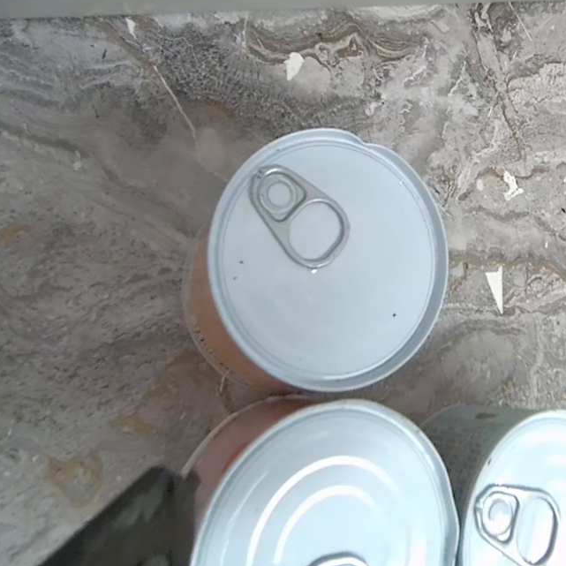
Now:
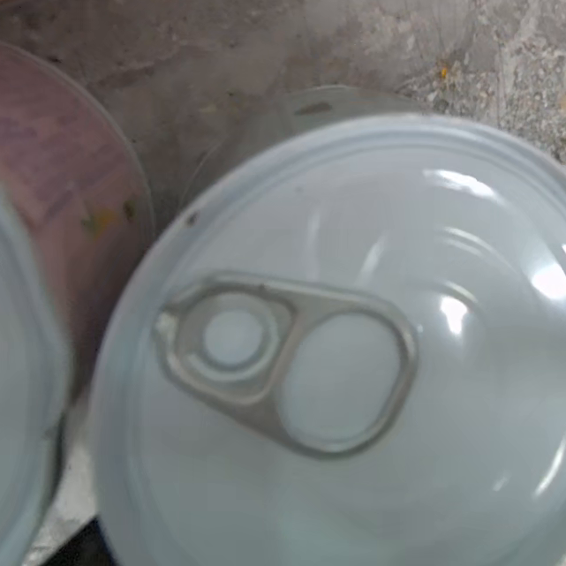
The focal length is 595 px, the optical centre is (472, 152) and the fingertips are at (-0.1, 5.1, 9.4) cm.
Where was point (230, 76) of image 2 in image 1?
[410, 403]
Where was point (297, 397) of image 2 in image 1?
[518, 537]
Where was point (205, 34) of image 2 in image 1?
[400, 383]
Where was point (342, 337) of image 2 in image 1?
[532, 509]
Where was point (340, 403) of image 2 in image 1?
[533, 539]
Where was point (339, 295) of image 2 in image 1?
[530, 489]
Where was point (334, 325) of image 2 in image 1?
[529, 505]
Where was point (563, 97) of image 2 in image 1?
[561, 394]
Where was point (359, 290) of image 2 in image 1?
[536, 487]
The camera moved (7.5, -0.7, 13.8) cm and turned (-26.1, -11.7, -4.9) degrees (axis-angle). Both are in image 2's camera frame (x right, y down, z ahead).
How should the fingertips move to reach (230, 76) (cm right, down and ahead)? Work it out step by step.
Same point in image 1: (410, 403)
Lens distortion: small
With the camera's turn undone = (410, 403) rotated by (26.1, 11.7, 4.9) degrees = (526, 117)
Disparity in x = 526 − 230 = 296 px
Pixels from centre = 526 − 472 = 54 px
Depth = (focal length × move right − pixels from centre × move ahead) / disparity = (595 × 7.5 − 54 × 13.8) / 296 = (4462.5 − 745.2) / 296 = 3717.3 / 296 = 12.6 cm
Right of the camera = (x − centre x) × depth / focal length = (230 − 472) × 12.6 / 595 = -5.1 cm
Down from the camera = (y − centre y) × depth / focal length = (76 − 152) × 12.6 / 595 = -1.6 cm
From the fingertips = (right, down, depth) − fingertips = (-5.1, -1.6, 12.6) − (-0.1, 5.1, 9.4) = (-5.0, -6.7, 3.2) cm
Between the fingers? no
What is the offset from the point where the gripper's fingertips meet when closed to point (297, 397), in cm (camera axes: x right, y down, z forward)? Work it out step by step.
Same point in image 1: (518, 537)
Lens distortion: small
With the camera's turn undone = (518, 537) rotated by (26.1, 11.7, 4.9) degrees = (610, 235)
Disparity in x = 610 − 297 = 313 px
Pixels from centre = 610 − 472 = 138 px
Depth = (focal length × move right − pixels from centre × move ahead) / disparity = (595 × 7.5 − 138 × 13.8) / 313 = (4462.5 − 1904.4) / 313 = 2558.1 / 313 = 8.2 cm
Right of the camera ≈ -2.4 cm
Down from the camera ≈ 3.1 cm
From the fingertips = (right, down, depth) − fingertips = (-2.4, 3.1, 8.2) − (-0.1, 5.1, 9.4) = (-2.3, -2.0, -1.2) cm
Between the fingers? no
